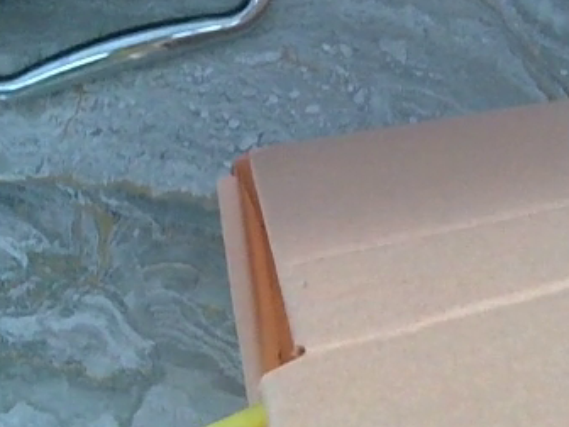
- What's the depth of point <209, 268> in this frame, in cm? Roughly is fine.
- 19 cm
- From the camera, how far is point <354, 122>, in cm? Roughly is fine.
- 20 cm
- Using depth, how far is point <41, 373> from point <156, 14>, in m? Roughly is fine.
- 0.11 m
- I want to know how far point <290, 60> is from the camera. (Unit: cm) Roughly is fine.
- 21 cm
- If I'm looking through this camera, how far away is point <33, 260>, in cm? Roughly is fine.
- 19 cm
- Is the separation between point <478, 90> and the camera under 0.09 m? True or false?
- false
